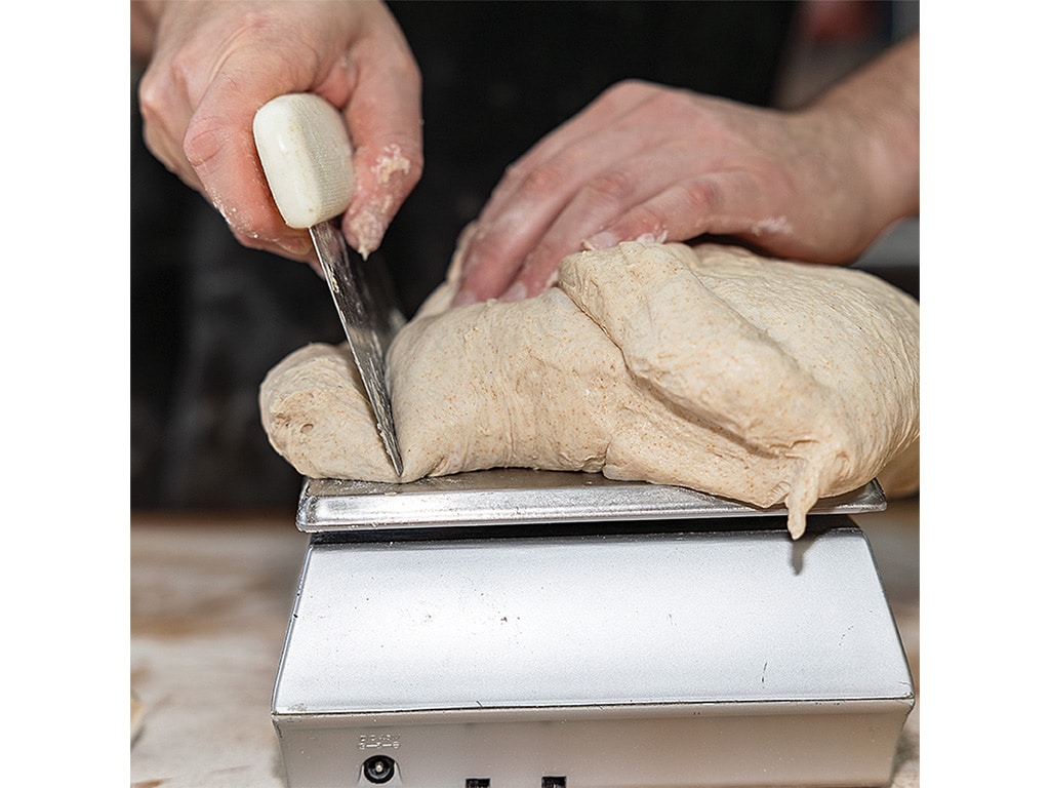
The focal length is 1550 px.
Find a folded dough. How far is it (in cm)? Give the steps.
Pixel: (632, 380)
Edges: (259, 400), (916, 363)
Apparent span = √((916 − 259)² + (400 − 363)²) = 658 px
Physical span ≈ 26.0 cm
Depth = focal length × physical span ÷ apparent span = 1550 × 26.0 ÷ 658 = 61.2 cm
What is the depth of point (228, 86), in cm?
63.3
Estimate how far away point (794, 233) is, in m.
0.754
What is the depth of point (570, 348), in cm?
61.6
